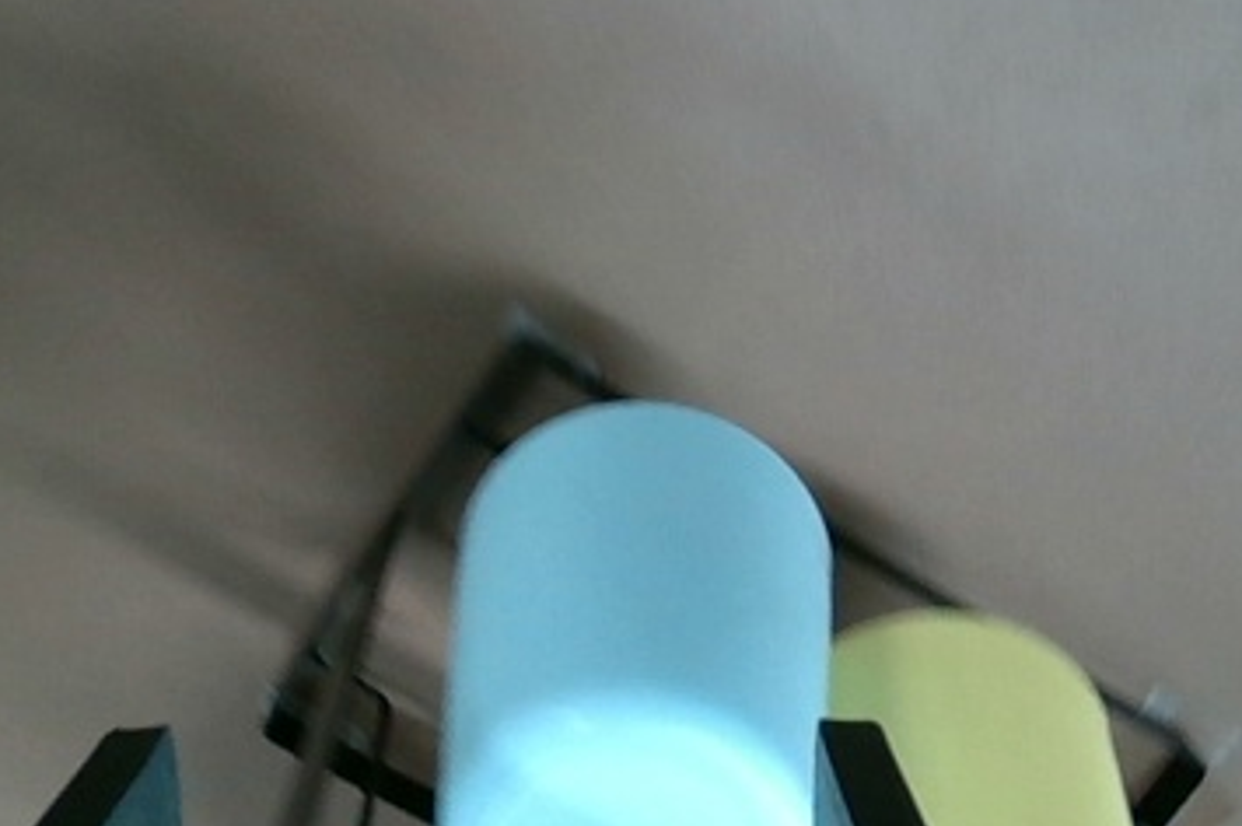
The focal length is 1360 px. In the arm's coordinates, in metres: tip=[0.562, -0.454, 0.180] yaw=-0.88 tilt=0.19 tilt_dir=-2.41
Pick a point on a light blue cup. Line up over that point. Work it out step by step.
Light blue cup: at (638, 649)
Going straight down, the gripper lands at: (525, 438)
Gap right in the image ≈ 0.019 m
Gap up in the image ≈ -0.013 m
Image right, in the arm's axes = (cos(yaw), sin(yaw)) = (cos(-0.88), sin(-0.88)) = (0.637, -0.771)
Image up, in the arm's axes = (-sin(yaw), cos(yaw)) = (0.771, 0.637)
Move = gap right * image right + gap up * image up = 0.019 * (0.637, -0.771) + (-0.013) * (0.771, 0.637) = (0.002, -0.023) m
New position = tip + move = (0.562, -0.454) + (0.002, -0.023) = (0.564, -0.477) m
Distance to move = sqrt(0.002^2 + (-0.023)^2) = 0.023 m
Lined up before the move (within 0.02 m)? 0.023 >= 0.02, so no
